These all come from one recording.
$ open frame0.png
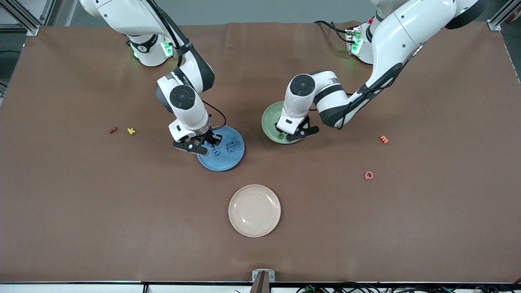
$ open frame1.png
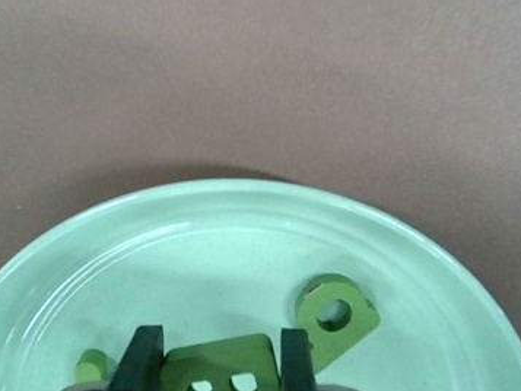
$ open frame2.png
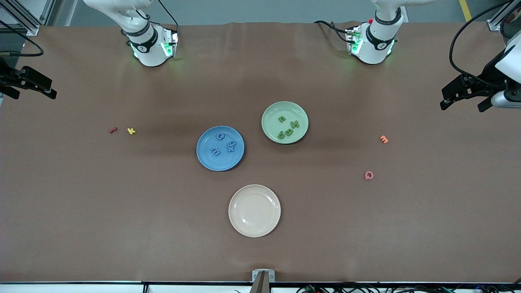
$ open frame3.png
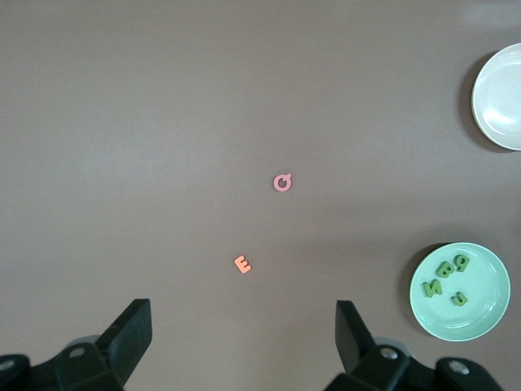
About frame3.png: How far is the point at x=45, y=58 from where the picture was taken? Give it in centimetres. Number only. 59.4
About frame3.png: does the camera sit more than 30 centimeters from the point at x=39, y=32 yes
